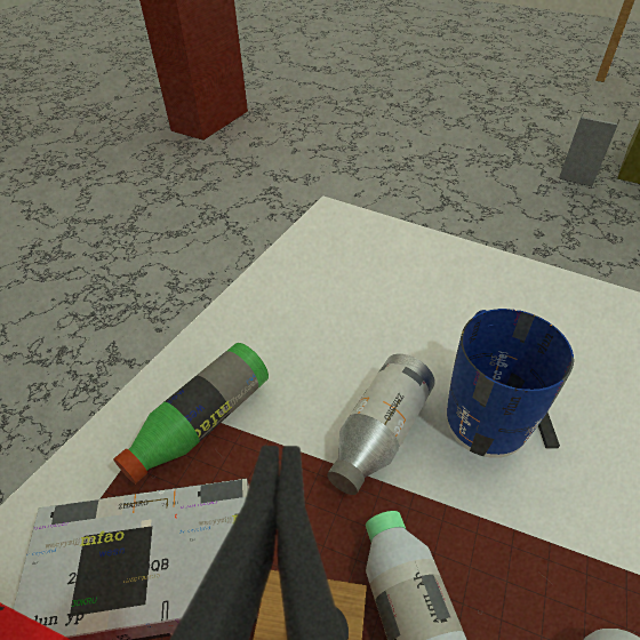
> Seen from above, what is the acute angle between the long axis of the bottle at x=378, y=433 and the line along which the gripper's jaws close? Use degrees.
59
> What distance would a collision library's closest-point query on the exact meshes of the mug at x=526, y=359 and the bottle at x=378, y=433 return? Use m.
0.016
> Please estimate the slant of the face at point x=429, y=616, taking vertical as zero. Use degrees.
86
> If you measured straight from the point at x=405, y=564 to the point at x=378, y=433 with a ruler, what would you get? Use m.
0.108
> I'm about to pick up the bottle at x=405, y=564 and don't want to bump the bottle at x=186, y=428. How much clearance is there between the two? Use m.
0.168
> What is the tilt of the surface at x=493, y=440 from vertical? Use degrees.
4
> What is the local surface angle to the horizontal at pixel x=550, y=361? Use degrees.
88
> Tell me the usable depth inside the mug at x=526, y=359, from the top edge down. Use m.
0.113
